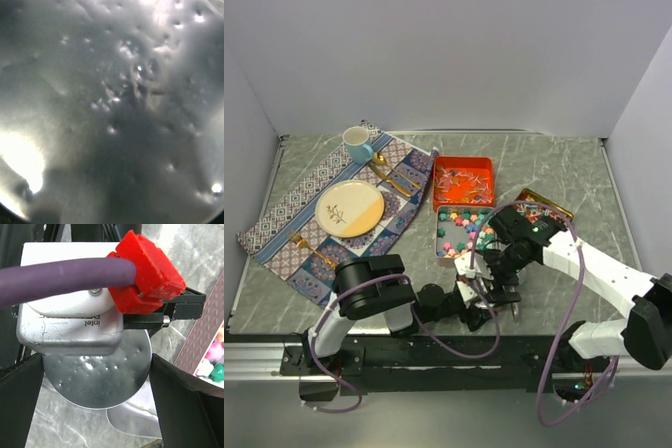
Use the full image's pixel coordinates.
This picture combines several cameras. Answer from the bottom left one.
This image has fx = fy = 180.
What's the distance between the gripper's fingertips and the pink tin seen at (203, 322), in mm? 147 mm from the fingertips.
